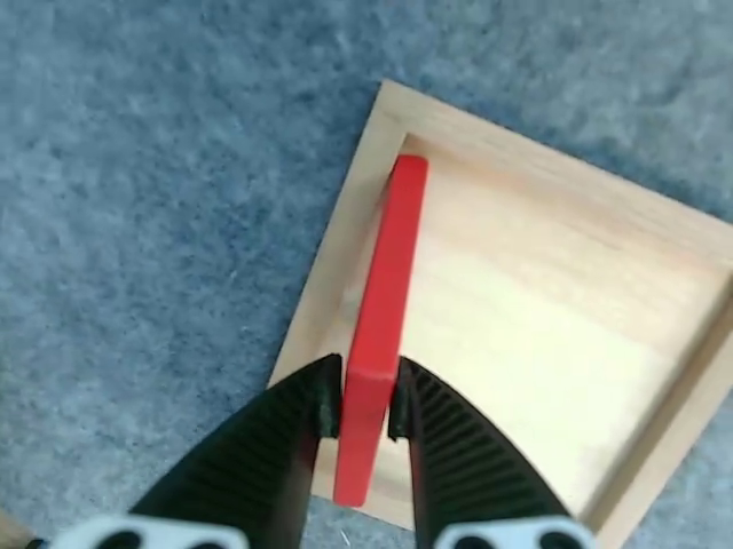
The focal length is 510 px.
<question>What's the length of the vector from the square wooden tray at 333,245 to the point at 15,47?
a) 98 millimeters
b) 140 millimeters</question>
<answer>a) 98 millimeters</answer>
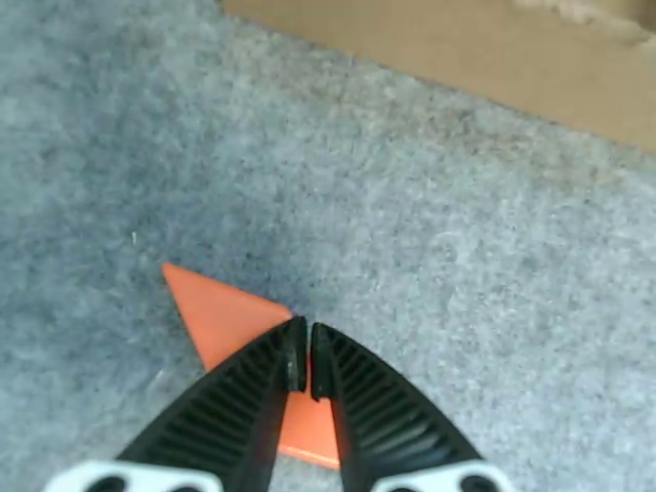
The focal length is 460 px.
<question>What's the length of the vector from the orange triangle at 232,313 to the point at 69,70?
a) 46 millimeters
b) 80 millimeters</question>
<answer>b) 80 millimeters</answer>
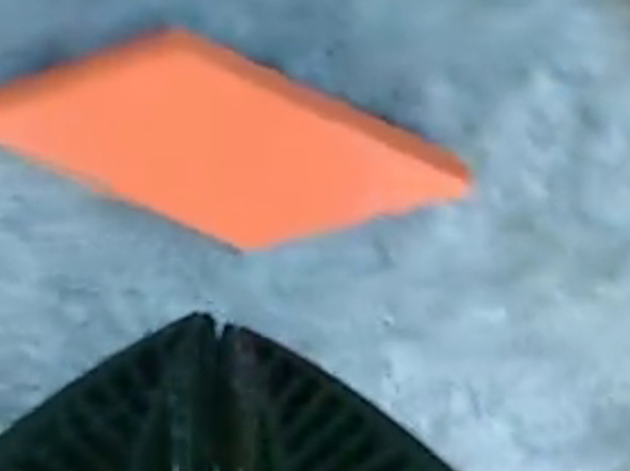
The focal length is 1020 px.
<question>What's the length of the vector from the flat orange wooden parallelogram at 214,139 to the point at 66,189?</question>
<answer>29 millimeters.</answer>
